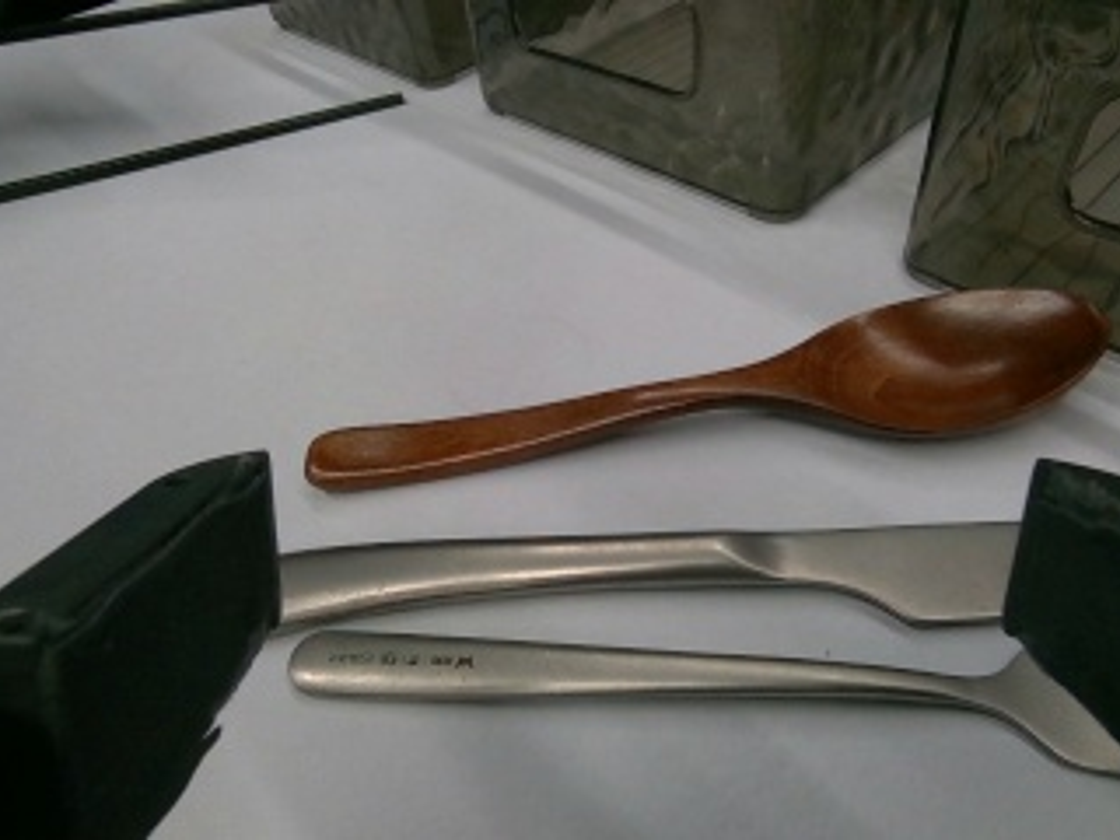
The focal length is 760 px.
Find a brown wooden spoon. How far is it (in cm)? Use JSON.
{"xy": [946, 362], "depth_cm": 16.7}
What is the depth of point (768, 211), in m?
0.230
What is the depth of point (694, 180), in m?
0.244
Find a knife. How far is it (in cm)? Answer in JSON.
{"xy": [925, 568], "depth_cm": 14.6}
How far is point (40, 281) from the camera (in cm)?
26.6
